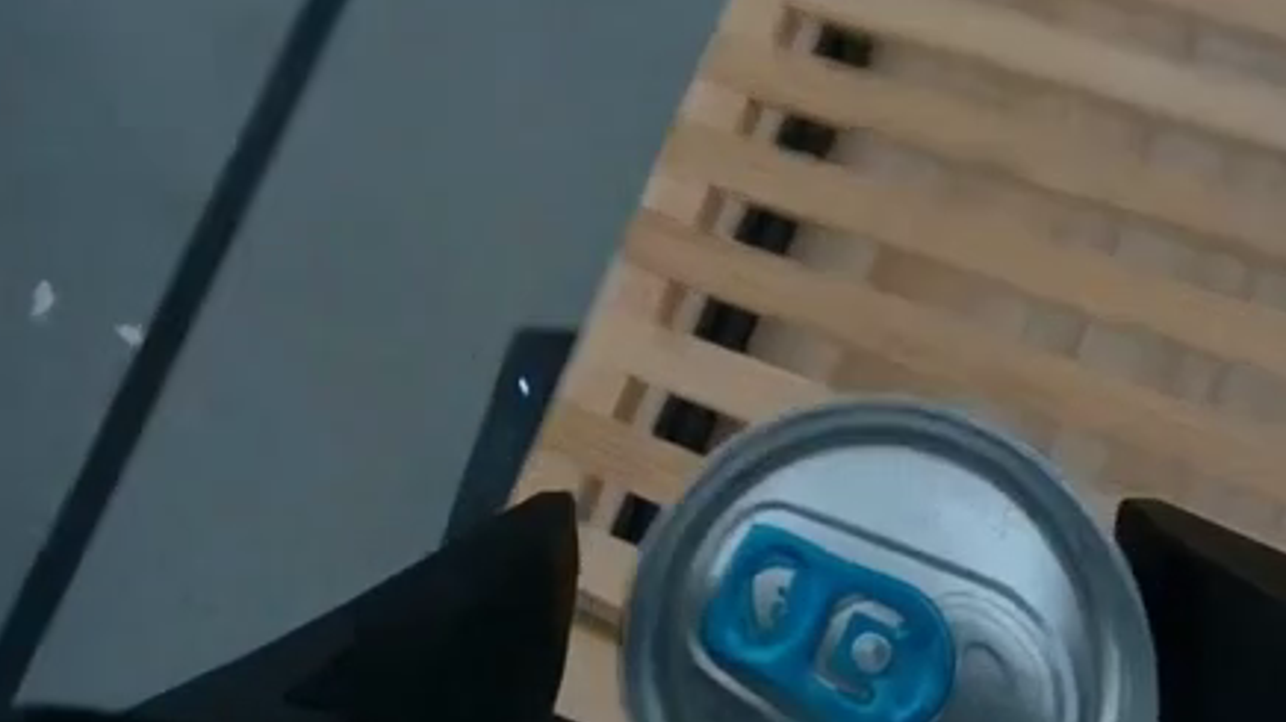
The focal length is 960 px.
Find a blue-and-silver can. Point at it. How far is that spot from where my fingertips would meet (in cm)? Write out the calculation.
Where the fingertips would meet: pixel (874, 551), depth ≈ 11.0 cm
Blue-and-silver can: pixel (892, 696), depth ≈ 8.9 cm
Ahead = object depth - fingertip depth = 8.9 - 11.0 = -2.1 cm
Right of the fingertips ≈ 0.0 cm
Down from the fingertips ≈ 1.0 cm
Straight-line distance = sqrt(ahead^2 + right^2 + down^2) = sqrt((-2.1)^2 + 0.0^2 + 1.0^2) = 2.3 cm
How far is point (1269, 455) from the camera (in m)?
0.215
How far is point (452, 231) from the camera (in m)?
1.307
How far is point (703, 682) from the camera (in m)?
0.093
